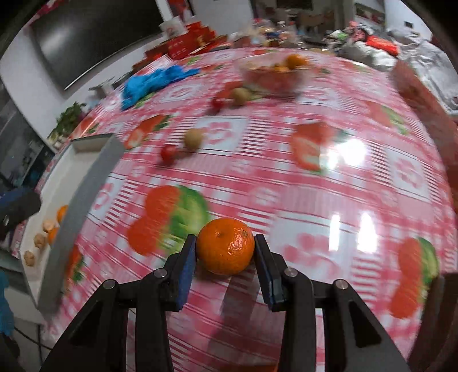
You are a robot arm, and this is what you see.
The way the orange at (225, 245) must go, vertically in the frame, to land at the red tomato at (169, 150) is up.
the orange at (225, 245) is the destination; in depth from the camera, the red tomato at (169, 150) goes closer
